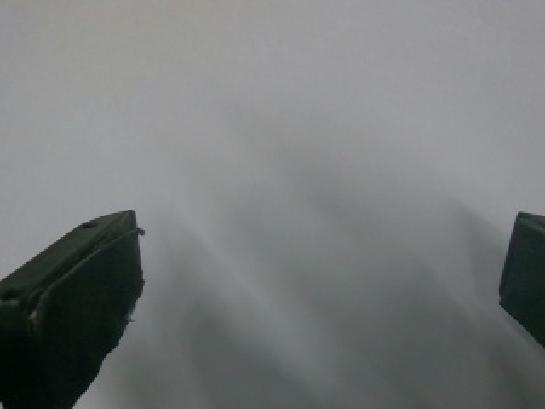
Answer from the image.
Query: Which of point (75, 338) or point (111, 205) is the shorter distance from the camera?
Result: point (75, 338)
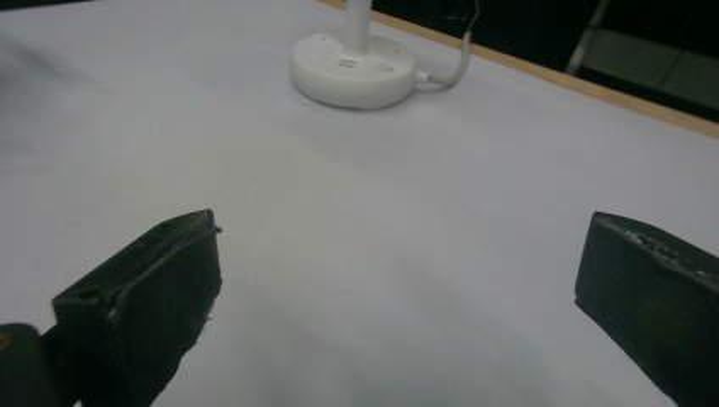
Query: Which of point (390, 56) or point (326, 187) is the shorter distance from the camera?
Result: point (326, 187)
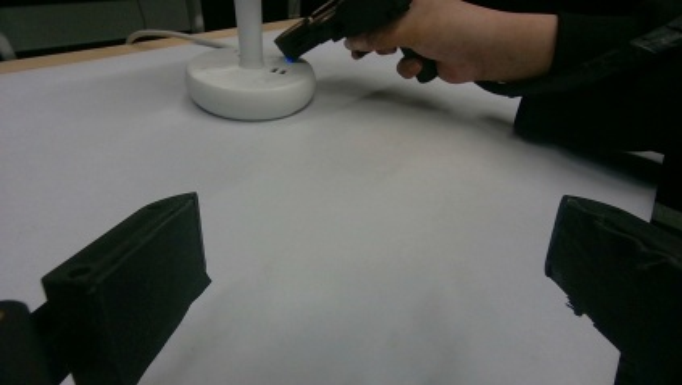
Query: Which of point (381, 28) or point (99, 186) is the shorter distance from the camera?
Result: point (99, 186)
